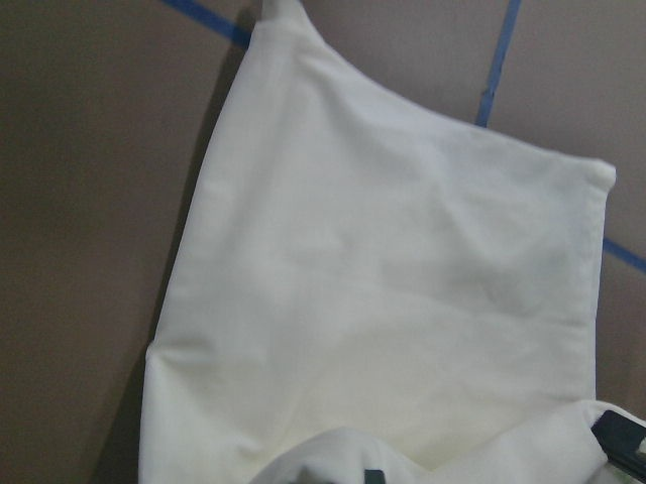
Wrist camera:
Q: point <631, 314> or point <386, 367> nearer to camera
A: point <386, 367>
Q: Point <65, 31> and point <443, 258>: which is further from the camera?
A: point <443, 258>
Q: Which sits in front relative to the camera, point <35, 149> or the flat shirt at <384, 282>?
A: point <35, 149>
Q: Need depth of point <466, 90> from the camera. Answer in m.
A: 0.340 m
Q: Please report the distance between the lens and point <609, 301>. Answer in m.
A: 0.380 m
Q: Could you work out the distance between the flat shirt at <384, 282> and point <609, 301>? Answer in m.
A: 0.207 m
